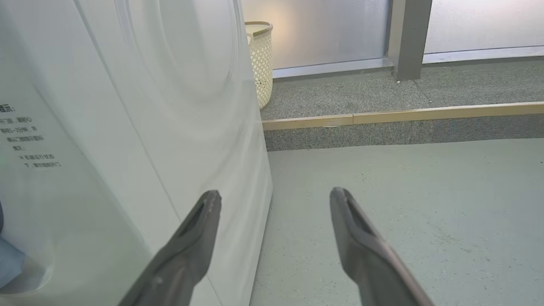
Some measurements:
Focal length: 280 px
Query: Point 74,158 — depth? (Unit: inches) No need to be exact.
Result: 8
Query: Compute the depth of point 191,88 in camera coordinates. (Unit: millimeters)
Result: 336
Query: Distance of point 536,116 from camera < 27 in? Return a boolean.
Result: false
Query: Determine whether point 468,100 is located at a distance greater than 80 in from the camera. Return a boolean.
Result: false
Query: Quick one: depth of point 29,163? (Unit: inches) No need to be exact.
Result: 8
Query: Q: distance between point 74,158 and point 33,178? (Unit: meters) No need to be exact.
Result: 0.05
